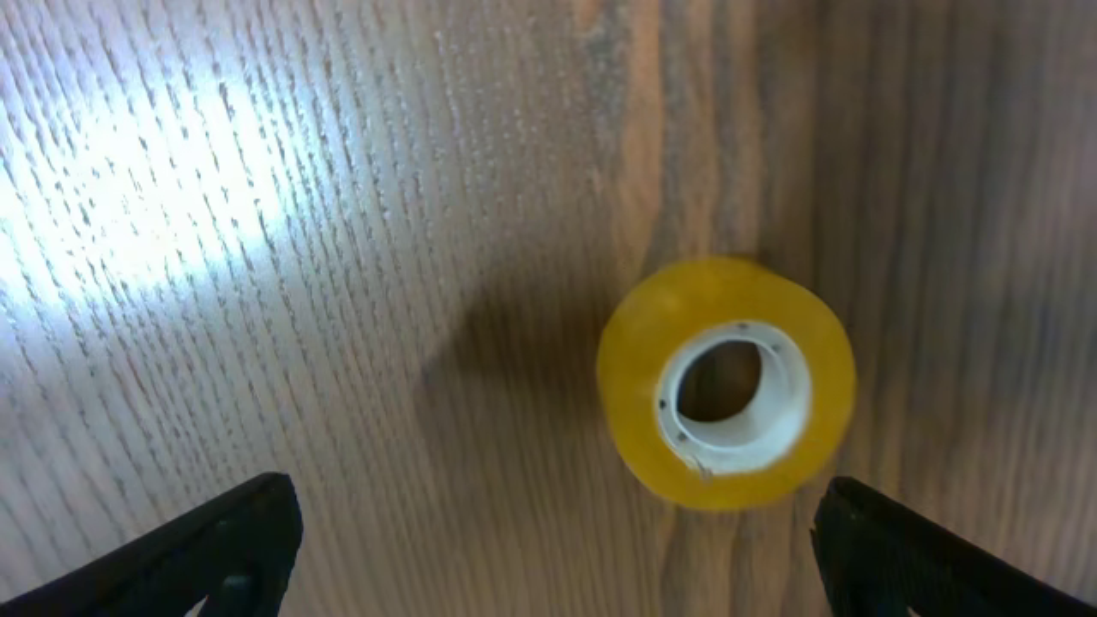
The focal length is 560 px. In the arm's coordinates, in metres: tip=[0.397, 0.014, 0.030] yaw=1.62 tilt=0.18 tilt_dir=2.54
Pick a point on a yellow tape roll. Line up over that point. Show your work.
Yellow tape roll: pixel (729, 463)
Where the gripper would land: (531, 399)
Gap right in the picture ≈ 0.044 m
Gap up in the picture ≈ -0.009 m
Picture right, in the arm's axes = (cos(yaw), sin(yaw)) = (cos(1.62), sin(1.62)) = (-0.049, 0.999)
Picture up, in the arm's axes = (-sin(yaw), cos(yaw)) = (-0.999, -0.049)
Move = gap right × picture right + gap up × picture up = 0.044 × (-0.049, 0.999) + (-0.009) × (-0.999, -0.049) = (0.007, 0.044) m
New position = tip + move = (0.397, 0.014) + (0.007, 0.044) = (0.404, 0.058) m
Length of the move = √(0.007² + 0.044²) = 0.045 m
Lined up to begin with (within 0.02 m)? 0.045 ≥ 0.02, so no
